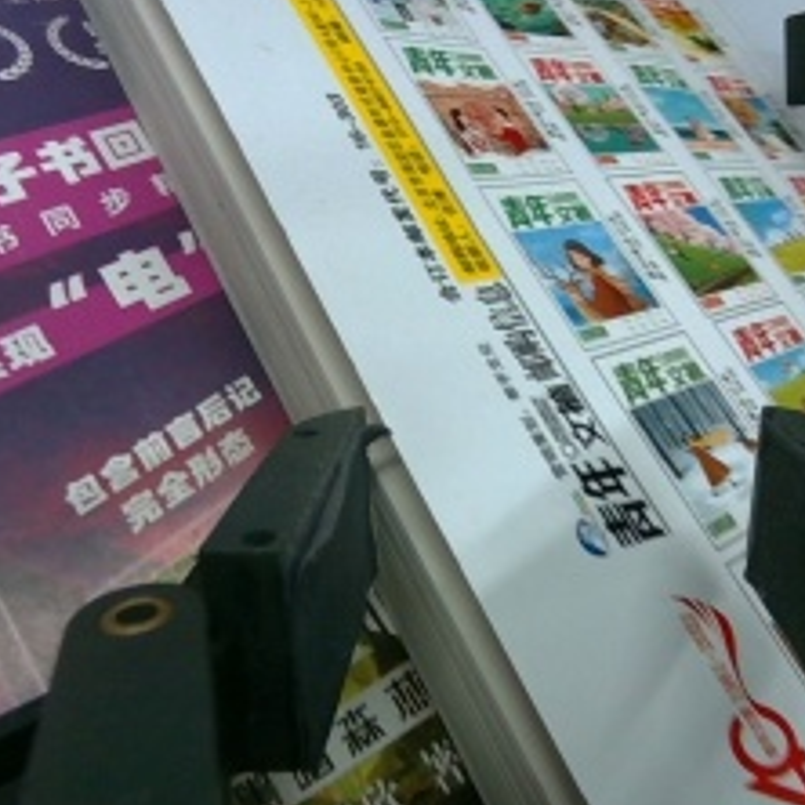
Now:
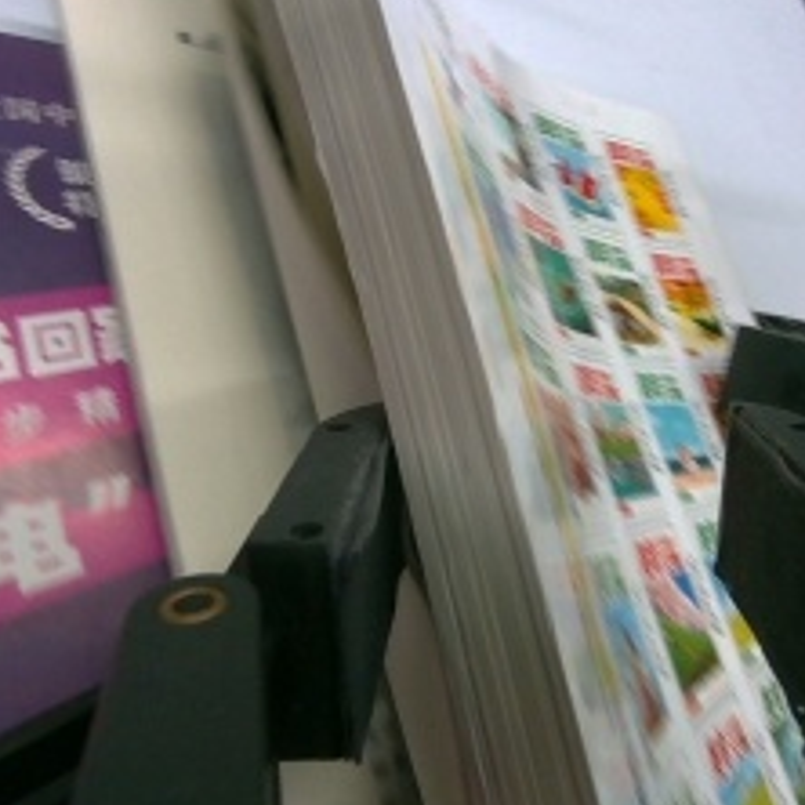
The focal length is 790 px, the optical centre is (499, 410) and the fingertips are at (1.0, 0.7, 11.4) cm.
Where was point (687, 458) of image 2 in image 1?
[701, 130]
